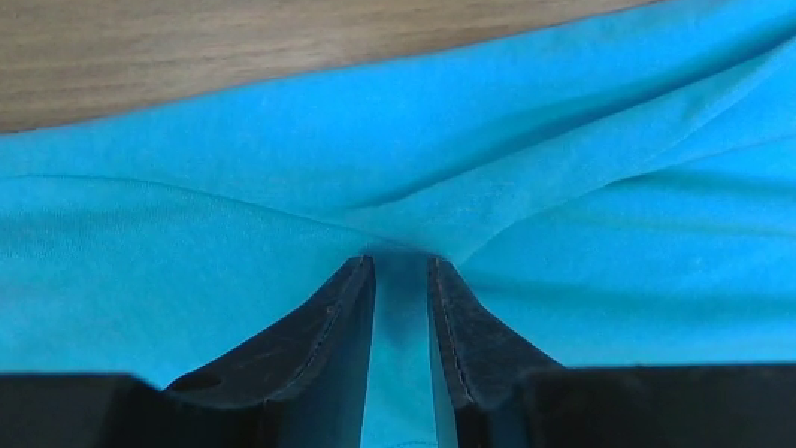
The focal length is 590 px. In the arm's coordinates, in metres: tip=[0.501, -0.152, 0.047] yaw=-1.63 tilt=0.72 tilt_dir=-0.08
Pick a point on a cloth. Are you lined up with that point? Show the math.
Cloth: pixel (654, 182)
Going straight down, the gripper lands at: (400, 257)
Error right in the image ≈ 0.072 m
Error up in the image ≈ 0.019 m
Image right, in the arm's axes = (cos(yaw), sin(yaw)) = (cos(-1.63), sin(-1.63)) = (-0.059, -0.998)
Image up, in the arm's axes = (-sin(yaw), cos(yaw)) = (0.998, -0.059)
Move = error right × image right + error up × image up = 0.072 × (-0.059, -0.998) + 0.019 × (0.998, -0.059) = (0.015, -0.073) m
Target = tip + move = (0.501, -0.152) + (0.015, -0.073) = (0.516, -0.225) m
Length of the move = √(0.015² + (-0.073)²) = 0.075 m
Lined up (within 0.02 m)? 0.075 ≥ 0.02, so no
